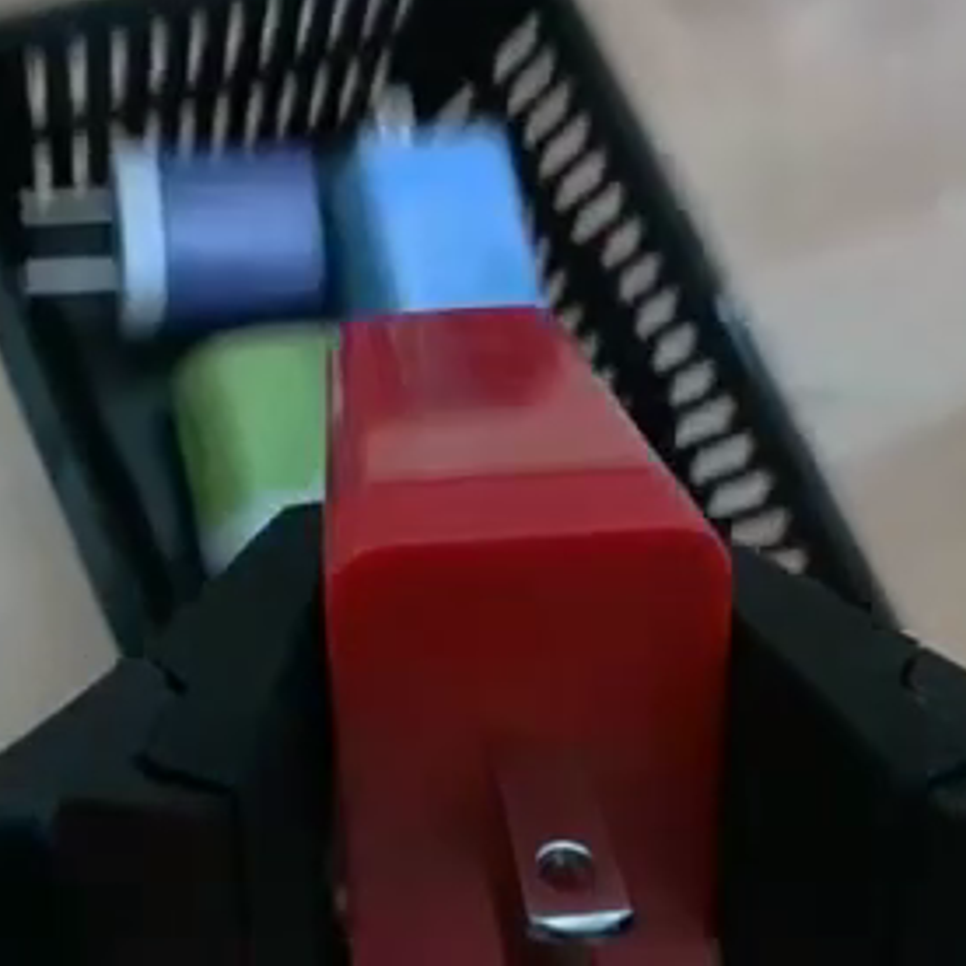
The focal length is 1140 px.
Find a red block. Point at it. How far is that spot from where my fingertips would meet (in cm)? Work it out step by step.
Where the fingertips would meet: at (482, 546), depth ≈ 11.0 cm
Red block: at (526, 551), depth ≈ 7.4 cm
Ahead = object depth − fingertip depth = 7.4 − 11.0 = -3.6 cm
Right of the fingertips ≈ 0.0 cm
Down from the fingertips ≈ -0.6 cm
Straight-line distance = √(ahead² + right² + down²) = √((-3.6)² + 0.0² + (-0.6)²) = 3.6 cm
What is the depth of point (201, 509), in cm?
18.9
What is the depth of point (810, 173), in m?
0.274
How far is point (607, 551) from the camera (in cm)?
7.4
